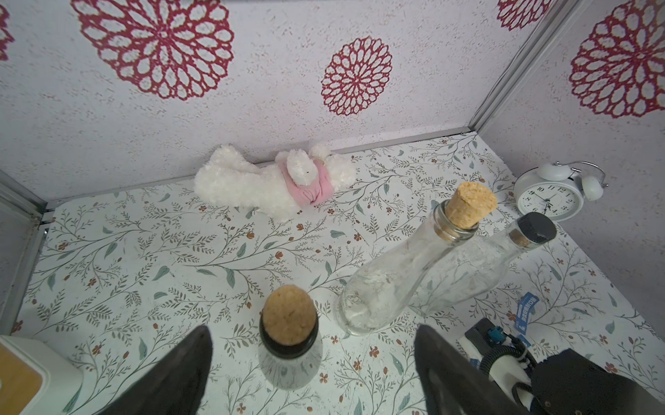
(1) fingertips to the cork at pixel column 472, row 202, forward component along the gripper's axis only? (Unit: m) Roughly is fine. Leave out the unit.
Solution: 0.06
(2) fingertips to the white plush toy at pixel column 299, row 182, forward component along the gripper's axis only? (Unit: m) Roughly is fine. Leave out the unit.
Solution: 0.31
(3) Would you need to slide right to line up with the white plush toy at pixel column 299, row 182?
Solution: No
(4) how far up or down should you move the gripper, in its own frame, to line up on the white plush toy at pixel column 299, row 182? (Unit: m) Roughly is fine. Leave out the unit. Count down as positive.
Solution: 0.06
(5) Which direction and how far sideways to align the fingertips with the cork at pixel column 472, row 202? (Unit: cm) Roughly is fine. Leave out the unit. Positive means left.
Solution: -9
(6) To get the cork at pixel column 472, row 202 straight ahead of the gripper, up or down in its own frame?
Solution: up
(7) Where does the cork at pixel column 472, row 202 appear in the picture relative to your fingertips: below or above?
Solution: Above
